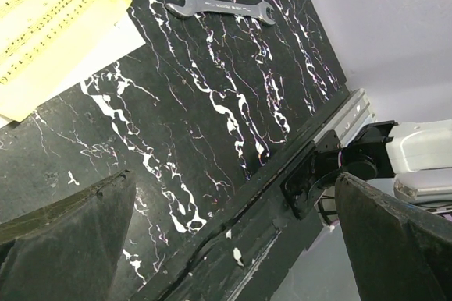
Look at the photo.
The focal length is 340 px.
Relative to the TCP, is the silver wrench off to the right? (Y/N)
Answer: N.
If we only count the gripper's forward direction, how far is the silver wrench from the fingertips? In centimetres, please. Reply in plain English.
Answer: The approach-axis offset between the TCP and the silver wrench is 36.3 cm.
